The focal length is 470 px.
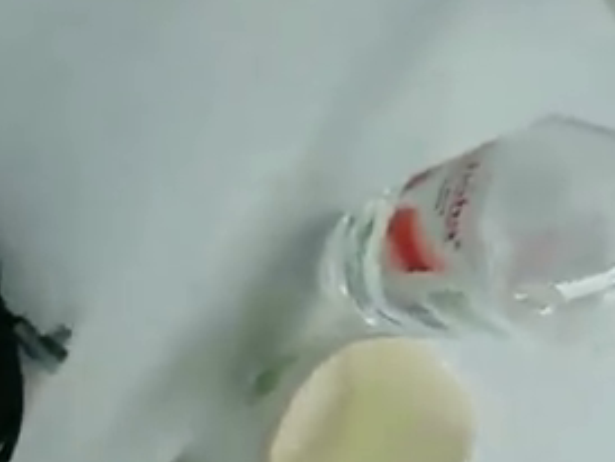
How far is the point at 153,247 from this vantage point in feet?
0.610

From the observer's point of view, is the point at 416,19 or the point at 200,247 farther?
the point at 416,19

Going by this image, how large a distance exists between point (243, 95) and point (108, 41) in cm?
6.8

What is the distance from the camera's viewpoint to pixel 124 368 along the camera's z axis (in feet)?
0.570

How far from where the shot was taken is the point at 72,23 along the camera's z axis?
18.7 cm

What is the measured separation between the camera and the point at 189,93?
0.663ft

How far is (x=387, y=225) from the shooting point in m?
0.153

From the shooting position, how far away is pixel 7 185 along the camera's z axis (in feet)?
0.549

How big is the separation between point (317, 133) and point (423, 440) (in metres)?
0.144

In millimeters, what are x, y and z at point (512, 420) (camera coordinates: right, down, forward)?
(122, 105, 240)

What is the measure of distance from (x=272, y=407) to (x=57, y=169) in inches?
5.12

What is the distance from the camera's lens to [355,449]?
0.409 feet

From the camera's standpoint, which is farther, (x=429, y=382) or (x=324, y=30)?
(x=324, y=30)

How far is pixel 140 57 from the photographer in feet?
0.644

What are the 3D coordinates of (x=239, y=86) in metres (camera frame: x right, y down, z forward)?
(-0.030, -0.067, 0.211)

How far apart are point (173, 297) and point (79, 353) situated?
0.045 metres

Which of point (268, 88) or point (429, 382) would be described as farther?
point (268, 88)

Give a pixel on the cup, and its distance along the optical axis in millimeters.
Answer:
[373,442], 127 millimeters
